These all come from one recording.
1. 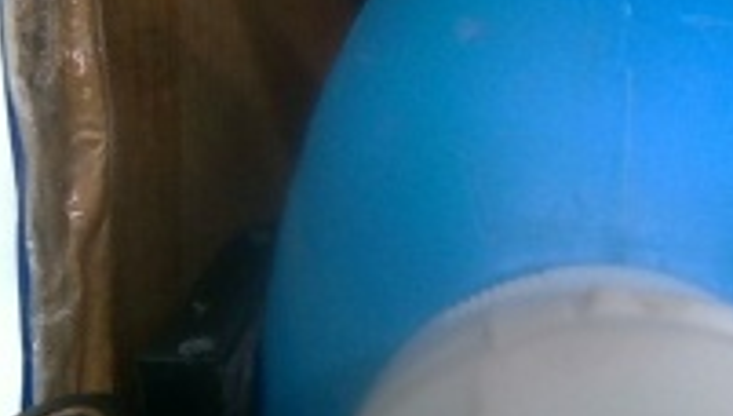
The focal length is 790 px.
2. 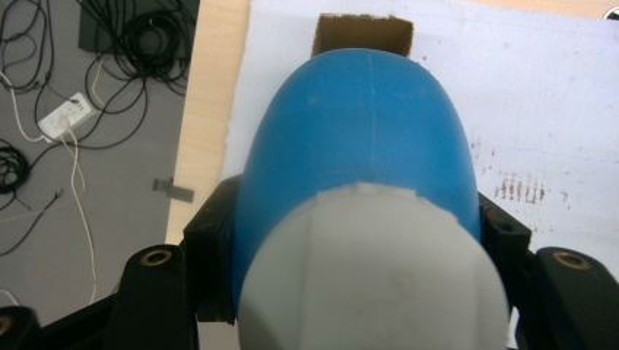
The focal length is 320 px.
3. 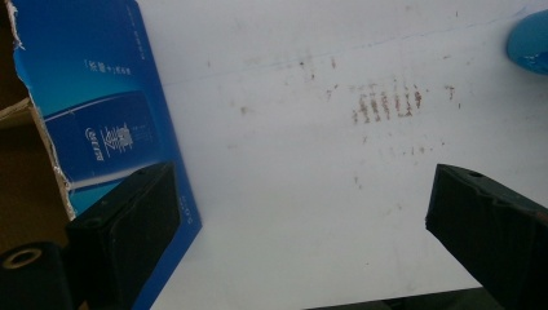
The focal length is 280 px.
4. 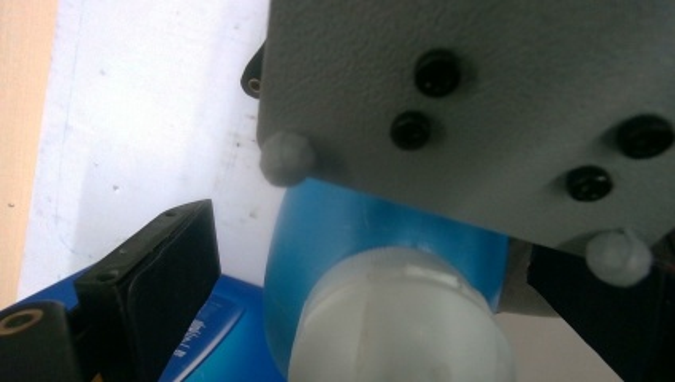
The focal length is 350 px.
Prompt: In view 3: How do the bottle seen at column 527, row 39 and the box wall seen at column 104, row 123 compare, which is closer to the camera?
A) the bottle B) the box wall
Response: B) the box wall

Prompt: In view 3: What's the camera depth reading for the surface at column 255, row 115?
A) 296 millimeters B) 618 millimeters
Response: A) 296 millimeters

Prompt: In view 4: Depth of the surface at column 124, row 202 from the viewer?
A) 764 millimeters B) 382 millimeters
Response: B) 382 millimeters

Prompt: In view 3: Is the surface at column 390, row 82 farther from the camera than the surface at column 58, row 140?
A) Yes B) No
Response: A) Yes

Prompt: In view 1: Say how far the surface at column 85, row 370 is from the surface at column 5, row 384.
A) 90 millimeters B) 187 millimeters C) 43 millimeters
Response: B) 187 millimeters

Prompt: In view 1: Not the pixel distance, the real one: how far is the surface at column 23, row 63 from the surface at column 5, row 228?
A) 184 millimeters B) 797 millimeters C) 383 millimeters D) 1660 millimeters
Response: A) 184 millimeters

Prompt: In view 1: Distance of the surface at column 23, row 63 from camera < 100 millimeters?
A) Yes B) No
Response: A) Yes

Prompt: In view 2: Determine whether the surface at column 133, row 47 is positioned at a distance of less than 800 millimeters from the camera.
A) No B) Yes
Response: A) No

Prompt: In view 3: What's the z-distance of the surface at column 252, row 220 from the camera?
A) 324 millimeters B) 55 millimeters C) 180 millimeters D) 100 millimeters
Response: A) 324 millimeters

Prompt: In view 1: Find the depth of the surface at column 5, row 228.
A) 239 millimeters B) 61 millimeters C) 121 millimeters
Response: A) 239 millimeters

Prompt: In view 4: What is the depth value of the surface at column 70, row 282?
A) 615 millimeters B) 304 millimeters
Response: B) 304 millimeters

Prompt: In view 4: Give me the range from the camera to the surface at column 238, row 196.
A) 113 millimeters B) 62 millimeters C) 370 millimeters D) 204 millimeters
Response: C) 370 millimeters

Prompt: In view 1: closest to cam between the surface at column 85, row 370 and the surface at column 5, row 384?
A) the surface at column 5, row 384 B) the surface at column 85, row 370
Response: B) the surface at column 85, row 370

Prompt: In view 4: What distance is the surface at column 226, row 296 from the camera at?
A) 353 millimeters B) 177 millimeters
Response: A) 353 millimeters

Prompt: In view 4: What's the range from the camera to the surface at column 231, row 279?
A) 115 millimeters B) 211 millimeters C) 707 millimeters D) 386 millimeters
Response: D) 386 millimeters

